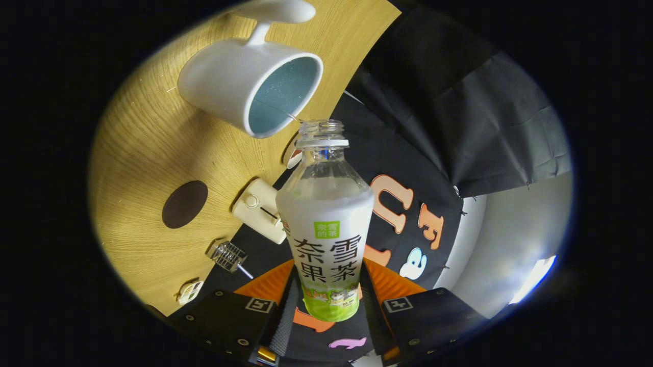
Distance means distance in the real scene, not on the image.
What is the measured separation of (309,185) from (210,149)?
0.179 m

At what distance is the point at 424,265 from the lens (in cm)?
81.5

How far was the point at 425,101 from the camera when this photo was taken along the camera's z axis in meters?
0.691

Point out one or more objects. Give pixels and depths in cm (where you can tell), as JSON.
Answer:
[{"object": "clear plastic bottle", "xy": [326, 219]}, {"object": "white cup", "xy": [252, 81], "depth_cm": 4.3}, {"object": "wooden table", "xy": [137, 153]}, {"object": "dark round coaster", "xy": [184, 204]}]

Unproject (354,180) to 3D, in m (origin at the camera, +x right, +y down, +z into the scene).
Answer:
(0.013, -0.006, 0.090)

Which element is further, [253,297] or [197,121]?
[197,121]

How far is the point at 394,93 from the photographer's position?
73.8 centimetres

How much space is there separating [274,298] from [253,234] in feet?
1.781

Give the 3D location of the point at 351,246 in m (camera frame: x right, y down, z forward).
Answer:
(0.012, 0.038, 0.091)

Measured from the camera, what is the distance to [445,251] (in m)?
0.956

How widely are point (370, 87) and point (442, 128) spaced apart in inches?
20.33

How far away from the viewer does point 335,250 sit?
8.8 cm

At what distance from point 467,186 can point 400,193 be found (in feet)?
3.010

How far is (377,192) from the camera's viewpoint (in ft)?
2.612

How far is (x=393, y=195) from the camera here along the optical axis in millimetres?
835

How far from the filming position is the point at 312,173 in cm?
8.9

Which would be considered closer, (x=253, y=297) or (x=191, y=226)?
(x=253, y=297)

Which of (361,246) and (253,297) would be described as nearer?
(253,297)
